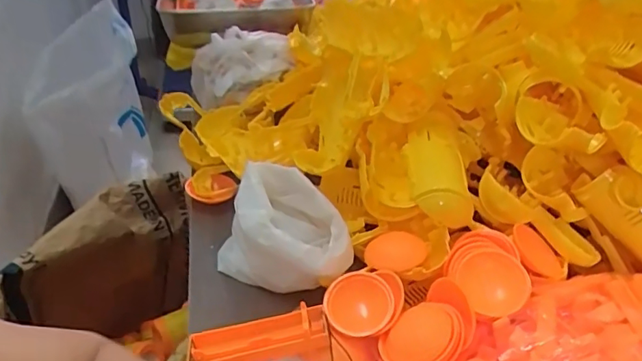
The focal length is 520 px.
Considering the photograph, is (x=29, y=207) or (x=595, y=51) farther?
(x=29, y=207)

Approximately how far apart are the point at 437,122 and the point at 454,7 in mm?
129

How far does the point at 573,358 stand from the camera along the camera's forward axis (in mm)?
360

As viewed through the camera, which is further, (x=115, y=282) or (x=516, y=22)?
(x=115, y=282)

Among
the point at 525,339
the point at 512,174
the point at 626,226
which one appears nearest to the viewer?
the point at 525,339

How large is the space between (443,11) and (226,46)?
294 mm

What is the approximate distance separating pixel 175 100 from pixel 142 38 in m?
1.643

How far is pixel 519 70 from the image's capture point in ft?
1.674

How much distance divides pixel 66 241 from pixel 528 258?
0.575 m

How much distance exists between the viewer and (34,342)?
0.998 feet

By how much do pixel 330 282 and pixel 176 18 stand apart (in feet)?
2.095

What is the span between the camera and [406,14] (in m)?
0.543

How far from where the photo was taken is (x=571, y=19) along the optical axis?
49.5 cm

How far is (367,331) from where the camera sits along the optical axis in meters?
0.414

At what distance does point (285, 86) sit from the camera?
2.040 feet

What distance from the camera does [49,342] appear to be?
312 mm

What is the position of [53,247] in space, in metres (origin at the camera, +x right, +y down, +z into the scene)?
(-0.348, 0.087, 0.680)

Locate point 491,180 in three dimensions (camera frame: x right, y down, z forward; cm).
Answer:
(15.4, 0.0, 47.2)

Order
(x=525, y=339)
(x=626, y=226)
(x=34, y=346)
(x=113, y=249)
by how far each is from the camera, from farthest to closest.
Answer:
1. (x=113, y=249)
2. (x=626, y=226)
3. (x=525, y=339)
4. (x=34, y=346)

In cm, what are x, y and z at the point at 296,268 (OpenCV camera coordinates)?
(-2.1, 7.5, 44.6)

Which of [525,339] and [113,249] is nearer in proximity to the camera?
[525,339]

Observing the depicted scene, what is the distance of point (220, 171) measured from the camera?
597 mm

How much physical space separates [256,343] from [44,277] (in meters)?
0.393
